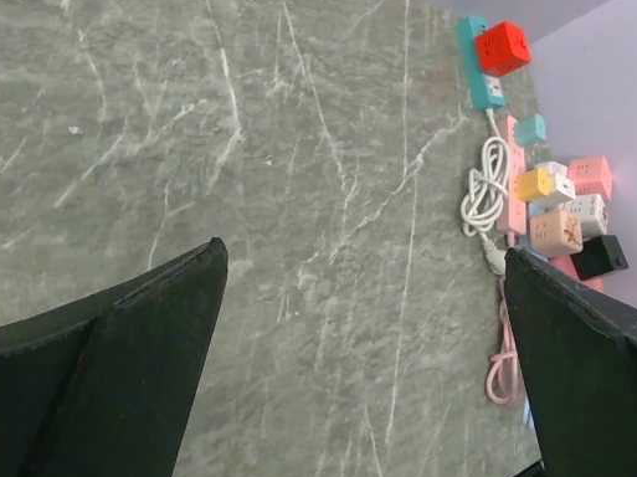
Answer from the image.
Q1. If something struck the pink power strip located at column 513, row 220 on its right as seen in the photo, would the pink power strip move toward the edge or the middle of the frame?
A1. the middle

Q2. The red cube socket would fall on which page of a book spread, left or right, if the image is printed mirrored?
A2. left

